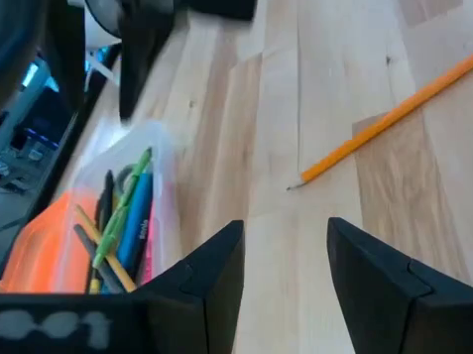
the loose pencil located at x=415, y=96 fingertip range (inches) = 6
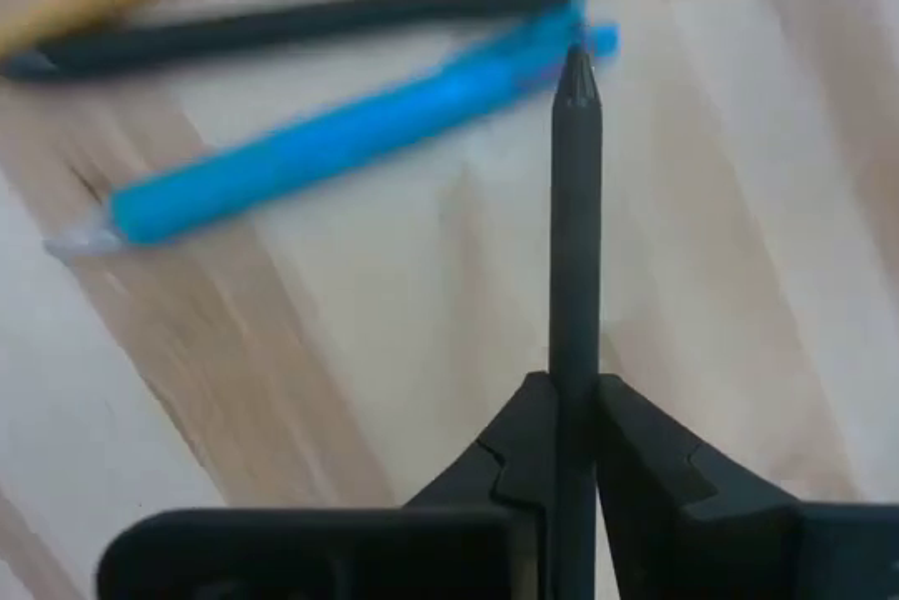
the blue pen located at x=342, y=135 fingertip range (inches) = 3
